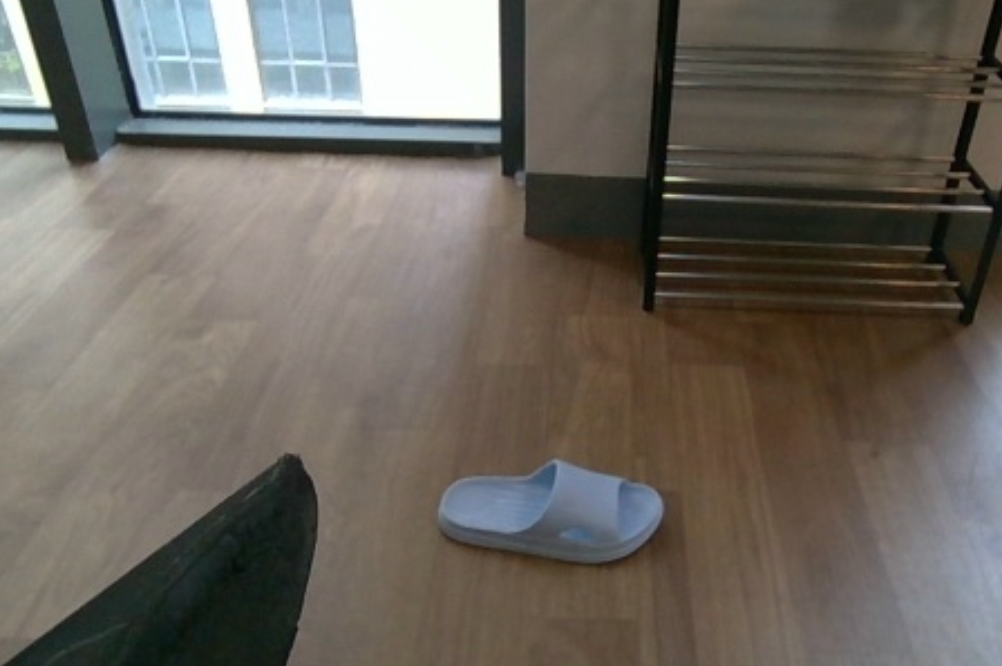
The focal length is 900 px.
### Along the viewing direction, how far away is the pale blue slide sandal in cm?
86.0

### What does the pale blue slide sandal measure across in cm?
9.3

### length the pale blue slide sandal please
In cm, please.
21.3

